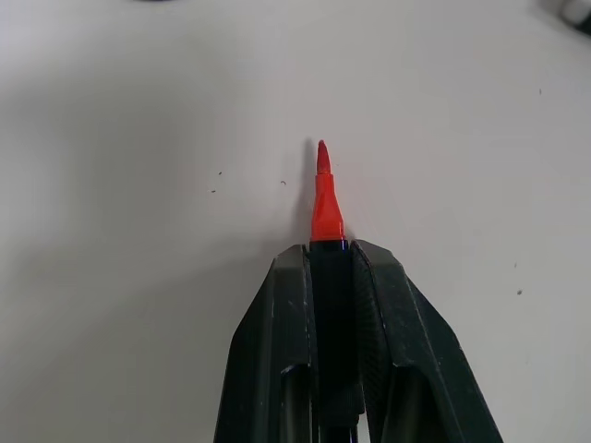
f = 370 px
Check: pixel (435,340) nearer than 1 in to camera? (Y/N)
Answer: N
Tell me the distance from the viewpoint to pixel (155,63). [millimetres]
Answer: ~110 mm
